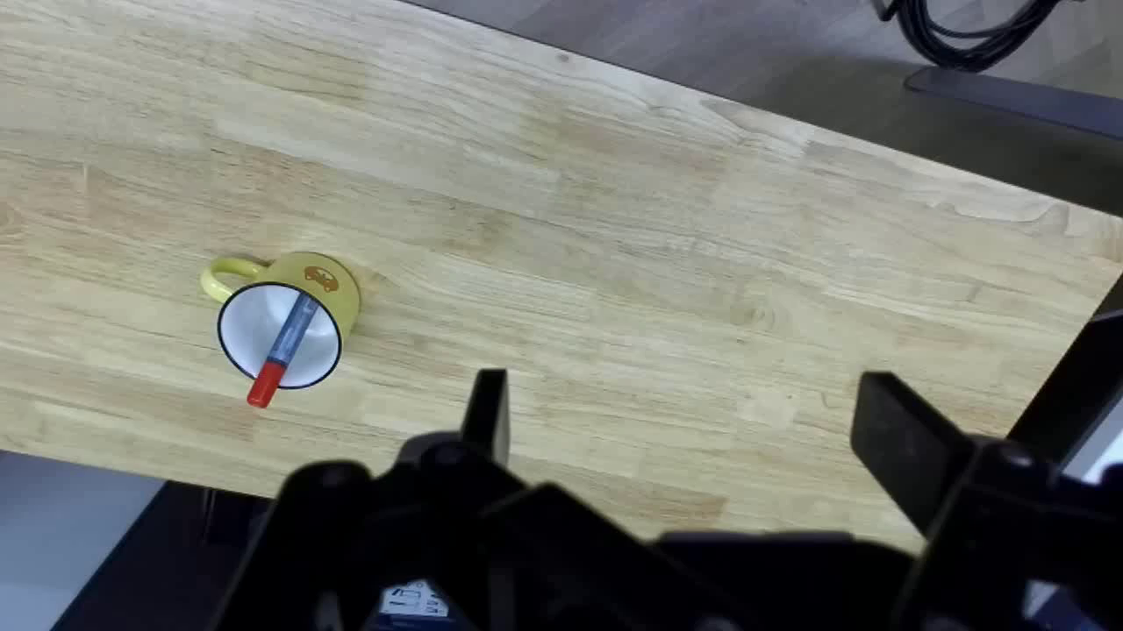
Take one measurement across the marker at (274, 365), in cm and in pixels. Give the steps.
Real size ≈ 9.7 cm
Edges: (254, 406), (310, 297)
Size in the image = √((310 − 254)² + (406 − 297)²) = 123 px
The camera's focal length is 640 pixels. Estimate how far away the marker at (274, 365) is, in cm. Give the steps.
Distance = focal length × real size ÷ size in the image = 640 × 9.7 ÷ 123 = 50.5 cm
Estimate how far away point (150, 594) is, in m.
1.057
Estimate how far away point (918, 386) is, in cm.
65.7
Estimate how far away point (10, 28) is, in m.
0.487
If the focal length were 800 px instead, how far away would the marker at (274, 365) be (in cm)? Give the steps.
Distance = focal length × real size ÷ size in the image = 800 × 9.7 ÷ 123 = 63.1 cm
